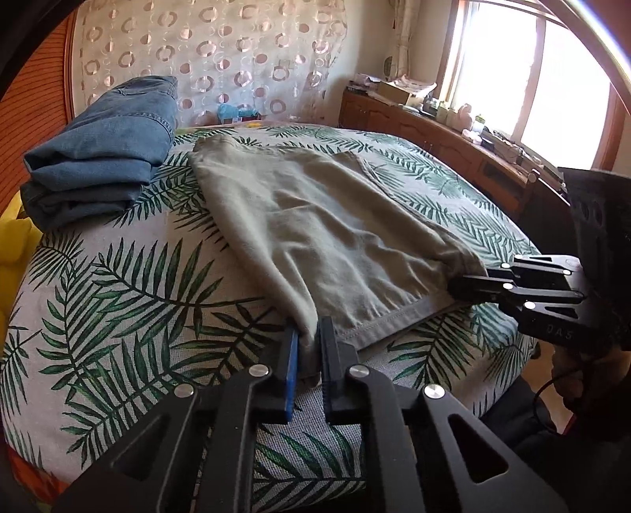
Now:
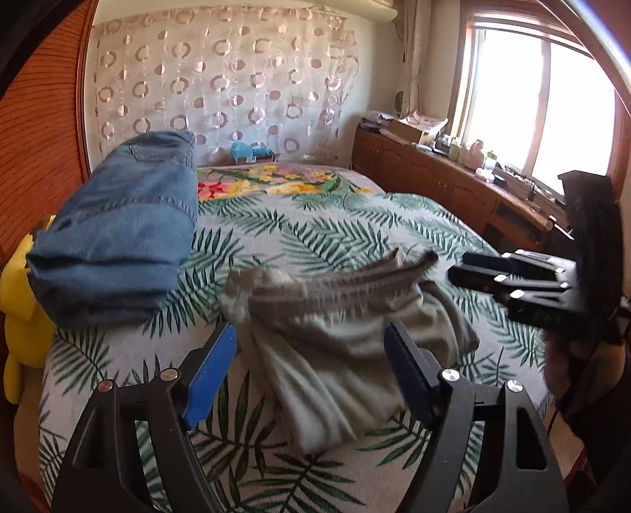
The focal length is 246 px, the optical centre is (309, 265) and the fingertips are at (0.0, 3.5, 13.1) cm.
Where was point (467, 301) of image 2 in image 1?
[435, 210]
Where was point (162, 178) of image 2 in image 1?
[145, 101]
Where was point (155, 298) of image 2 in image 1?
[129, 190]
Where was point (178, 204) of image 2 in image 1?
[157, 118]
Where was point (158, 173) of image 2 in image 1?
[142, 98]
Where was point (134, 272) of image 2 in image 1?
[113, 165]
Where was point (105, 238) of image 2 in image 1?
[91, 137]
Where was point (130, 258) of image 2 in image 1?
[111, 154]
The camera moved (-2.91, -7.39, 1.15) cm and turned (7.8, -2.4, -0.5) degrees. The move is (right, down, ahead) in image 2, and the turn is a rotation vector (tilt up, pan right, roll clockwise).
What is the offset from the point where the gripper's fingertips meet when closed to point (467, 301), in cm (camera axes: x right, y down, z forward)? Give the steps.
Match in image 1: (435, 210)
Lens distortion: too large to triangulate
Depth by eye: about 25.6 cm
Right of the camera: about 19.6 cm
Down from the camera: about 4.4 cm
From the fingertips = (right, down, depth) - fingertips = (19.6, 4.4, 25.6) - (0.0, 3.5, 13.1) = (19.6, 0.9, 12.5) cm
Would closing now pinch that exact spot? no
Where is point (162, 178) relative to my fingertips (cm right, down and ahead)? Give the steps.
Match in image 1: (145, 101)
Lens distortion: too large to triangulate
Depth by eye: about 20.8 cm
Right of the camera: about -15.1 cm
Down from the camera: about -9.0 cm
From the fingertips = (right, down, depth) - fingertips = (-15.1, -9.0, 20.8) - (0.0, 3.5, 13.1) = (-15.1, -12.5, 7.7) cm
Would closing now pinch that exact spot? no
